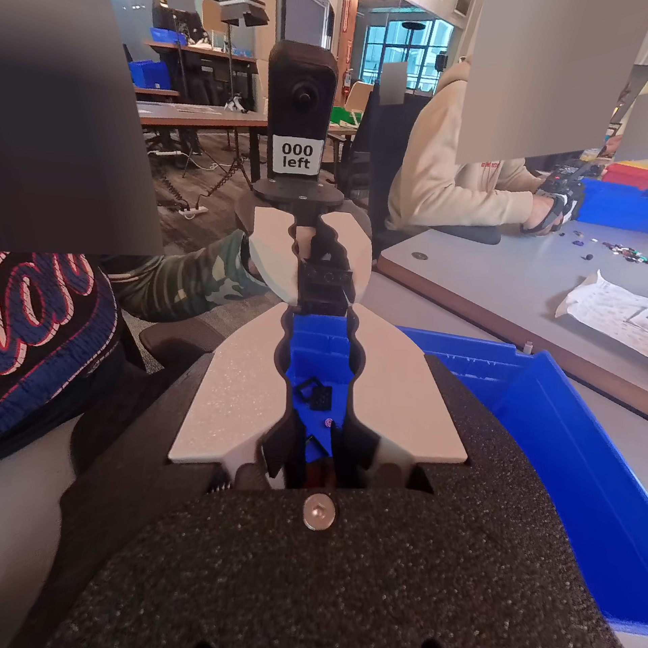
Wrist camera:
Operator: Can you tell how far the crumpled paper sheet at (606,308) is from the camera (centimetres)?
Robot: 50.5 centimetres
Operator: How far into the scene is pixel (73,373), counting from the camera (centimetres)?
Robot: 24.7 centimetres
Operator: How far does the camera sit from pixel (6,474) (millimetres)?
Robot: 246 millimetres
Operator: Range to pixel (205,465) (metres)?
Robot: 0.061 metres
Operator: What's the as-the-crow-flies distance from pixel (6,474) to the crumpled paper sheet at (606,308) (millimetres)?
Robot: 869 millimetres
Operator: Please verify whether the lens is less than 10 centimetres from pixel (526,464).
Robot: yes
